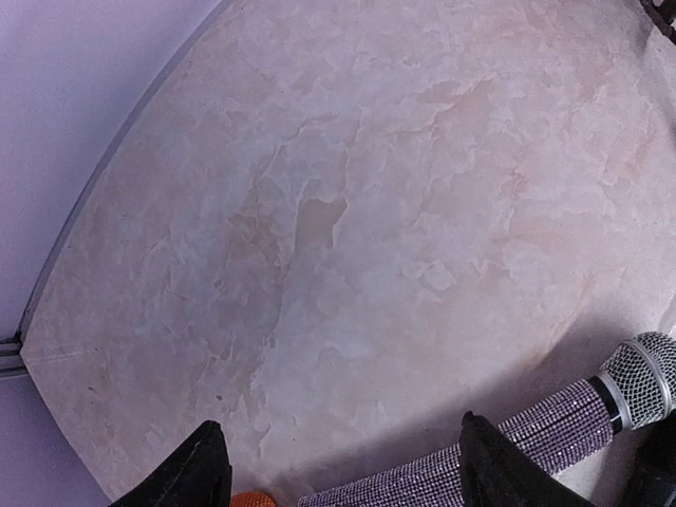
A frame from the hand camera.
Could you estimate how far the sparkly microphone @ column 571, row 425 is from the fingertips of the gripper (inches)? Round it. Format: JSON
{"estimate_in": 5}
